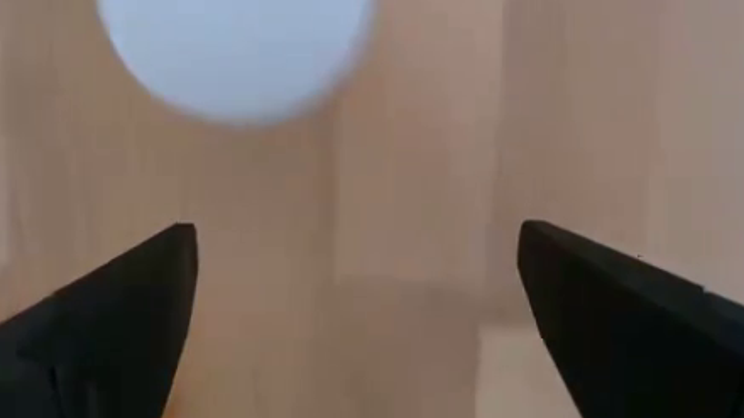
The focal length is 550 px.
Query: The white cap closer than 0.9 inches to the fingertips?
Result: No
